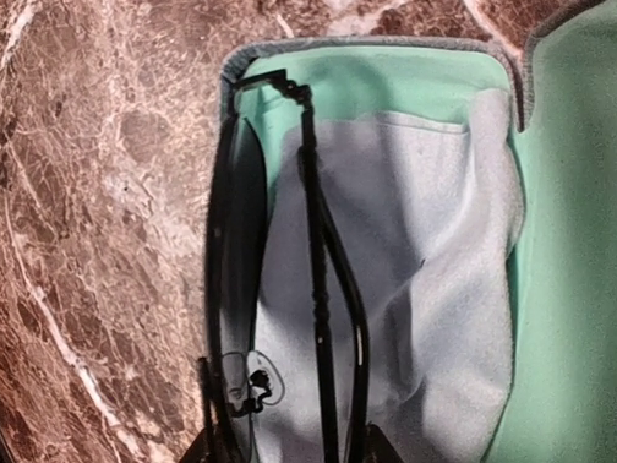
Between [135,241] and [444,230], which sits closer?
[444,230]

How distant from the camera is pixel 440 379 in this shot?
0.281 ft

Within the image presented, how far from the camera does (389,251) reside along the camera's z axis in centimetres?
9.9

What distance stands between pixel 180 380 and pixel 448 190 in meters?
0.10

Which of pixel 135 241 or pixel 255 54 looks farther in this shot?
pixel 135 241

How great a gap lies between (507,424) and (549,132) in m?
0.06

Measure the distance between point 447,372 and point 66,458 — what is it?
0.16 m

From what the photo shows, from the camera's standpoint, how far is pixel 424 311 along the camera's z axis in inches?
3.44

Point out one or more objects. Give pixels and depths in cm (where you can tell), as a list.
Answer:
- open mint-lined case (593, 243)
- open grey-blue case (593, 304)
- grey cloth (435, 304): 8.5 cm

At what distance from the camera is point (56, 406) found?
0.444ft

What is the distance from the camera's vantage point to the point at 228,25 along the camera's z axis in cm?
10.7

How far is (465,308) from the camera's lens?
8.1 centimetres

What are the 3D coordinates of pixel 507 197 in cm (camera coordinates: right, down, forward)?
(4.0, -0.7, 7.8)

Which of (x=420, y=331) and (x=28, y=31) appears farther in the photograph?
(x=28, y=31)

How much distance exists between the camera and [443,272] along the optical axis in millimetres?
85

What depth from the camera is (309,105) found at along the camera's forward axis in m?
0.10

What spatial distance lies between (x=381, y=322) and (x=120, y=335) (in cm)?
8.4

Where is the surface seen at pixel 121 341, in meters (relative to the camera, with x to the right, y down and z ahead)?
(-0.061, 0.036, 0.125)
